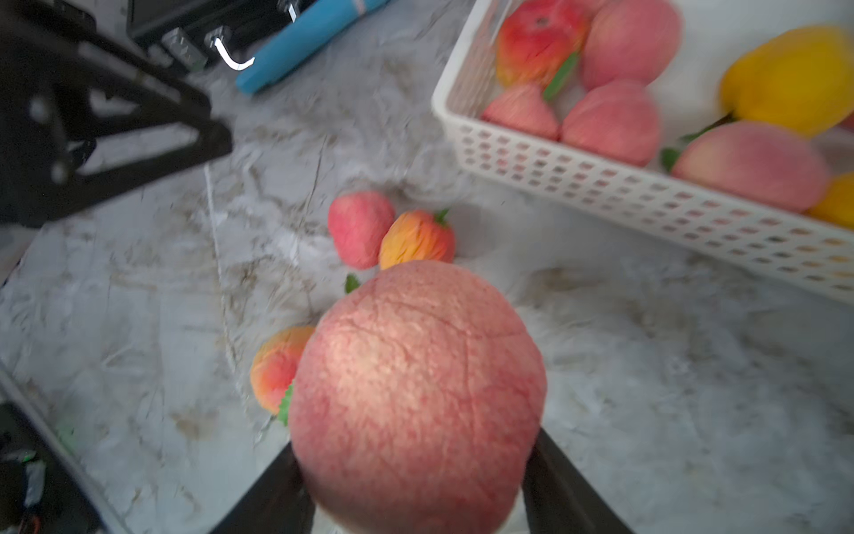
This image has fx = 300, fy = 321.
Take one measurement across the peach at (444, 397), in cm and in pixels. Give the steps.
Real span ≈ 6.4 cm
Edges: (293, 397), (545, 397)
Span in pixels = 545 − 293 = 252 px
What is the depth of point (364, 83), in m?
0.344
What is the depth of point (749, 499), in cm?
19.9
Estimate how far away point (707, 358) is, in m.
0.221
